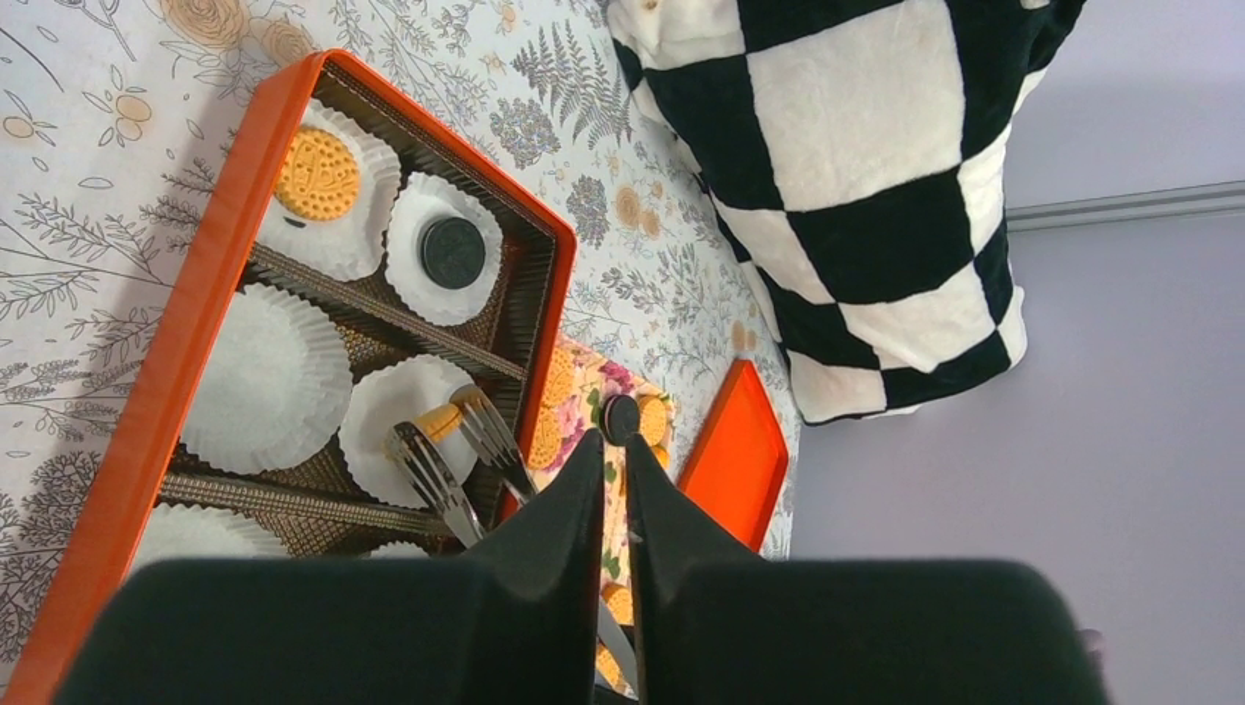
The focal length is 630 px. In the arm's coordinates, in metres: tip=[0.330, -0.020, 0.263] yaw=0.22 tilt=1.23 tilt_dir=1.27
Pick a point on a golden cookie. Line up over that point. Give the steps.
Golden cookie: at (317, 182)
Going straight down, the gripper lands at: (191, 422)
Error right in the image ~ 0.049 m
Error up in the image ~ 0.127 m
Image right, in the arm's axes = (cos(yaw), sin(yaw)) = (cos(0.22), sin(0.22)) = (0.976, 0.218)
Image up, in the arm's axes = (-sin(yaw), cos(yaw)) = (-0.218, 0.976)
Move = error right * image right + error up * image up = 0.049 * (0.976, 0.218) + 0.127 * (-0.218, 0.976) = (0.020, 0.135) m
Goal = tip + move = (0.330, -0.020) + (0.020, 0.135) = (0.350, 0.115) m
Length of the move = sqrt(0.020**2 + 0.135**2) = 0.136 m
Already lined up (within 0.02 m)? 0.136 >= 0.02, so no
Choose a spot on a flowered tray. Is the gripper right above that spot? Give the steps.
Flowered tray: at (602, 378)
Going straight down, the gripper lands at: (191, 422)
Error right in the image ~ 0.319 m
Error up in the image ~ 0.036 m
Image right, in the arm's axes = (cos(yaw), sin(yaw)) = (cos(0.22), sin(0.22)) = (0.976, 0.218)
Image up, in the arm's axes = (-sin(yaw), cos(yaw)) = (-0.218, 0.976)
Move = error right * image right + error up * image up = 0.319 * (0.976, 0.218) + 0.036 * (-0.218, 0.976) = (0.303, 0.105) m
Goal = tip + move = (0.330, -0.020) + (0.303, 0.105) = (0.633, 0.085) m
Length of the move = sqrt(0.303**2 + 0.105**2) = 0.321 m
Lined up (within 0.02 m)? 0.321 >= 0.02, so no
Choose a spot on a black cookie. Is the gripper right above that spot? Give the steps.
Black cookie: at (451, 243)
Going straight down, the gripper lands at: (191, 422)
Error right in the image ~ 0.139 m
Error up in the image ~ 0.114 m
Image right, in the arm's axes = (cos(yaw), sin(yaw)) = (cos(0.22), sin(0.22)) = (0.976, 0.218)
Image up, in the arm's axes = (-sin(yaw), cos(yaw)) = (-0.218, 0.976)
Move = error right * image right + error up * image up = 0.139 * (0.976, 0.218) + 0.114 * (-0.218, 0.976) = (0.111, 0.142) m
Goal = tip + move = (0.330, -0.020) + (0.111, 0.142) = (0.441, 0.122) m
Length of the move = sqrt(0.111**2 + 0.142**2) = 0.180 m
Lined up (within 0.02 m)? 0.180 >= 0.02, so no
